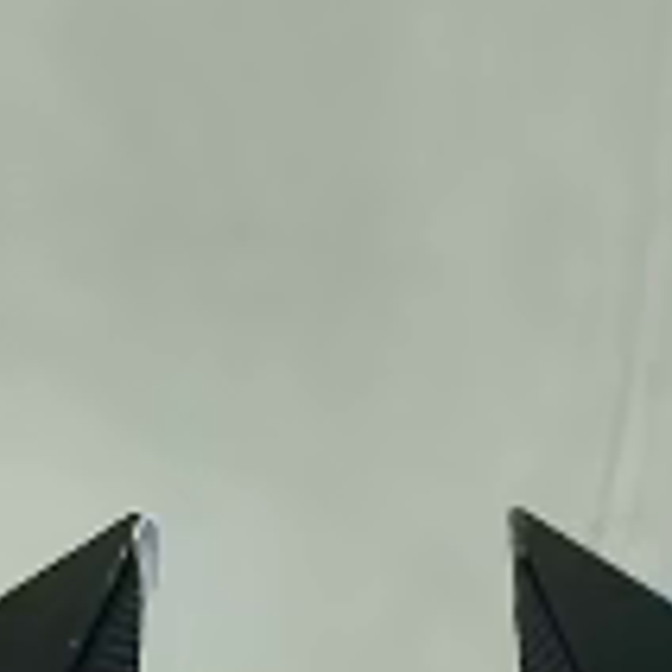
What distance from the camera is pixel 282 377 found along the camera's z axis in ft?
1.021

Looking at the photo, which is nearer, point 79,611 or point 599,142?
point 79,611

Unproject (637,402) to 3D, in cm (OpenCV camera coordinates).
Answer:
(6.0, 1.3, 29.3)

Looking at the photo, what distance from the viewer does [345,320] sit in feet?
0.993

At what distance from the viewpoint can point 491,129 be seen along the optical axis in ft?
0.923

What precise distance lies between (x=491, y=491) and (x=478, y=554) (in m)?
0.016

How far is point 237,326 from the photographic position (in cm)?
31.0

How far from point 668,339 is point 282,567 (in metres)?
0.101

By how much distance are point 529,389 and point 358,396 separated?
0.036 meters

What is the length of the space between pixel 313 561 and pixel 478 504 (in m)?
0.041

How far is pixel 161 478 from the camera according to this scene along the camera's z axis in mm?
328

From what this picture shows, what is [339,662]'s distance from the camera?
0.333 m

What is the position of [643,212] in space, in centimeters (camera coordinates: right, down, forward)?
(5.8, -2.3, 27.9)

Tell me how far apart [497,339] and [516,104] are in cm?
4.8

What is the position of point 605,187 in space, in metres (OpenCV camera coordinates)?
(0.051, -0.028, 0.280)

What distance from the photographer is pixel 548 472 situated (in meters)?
0.302

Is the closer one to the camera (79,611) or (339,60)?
(79,611)

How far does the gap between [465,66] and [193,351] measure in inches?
3.40

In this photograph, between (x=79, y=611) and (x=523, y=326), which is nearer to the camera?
(x=79, y=611)

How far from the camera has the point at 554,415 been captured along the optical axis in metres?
0.298

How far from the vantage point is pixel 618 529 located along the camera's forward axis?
0.304 m
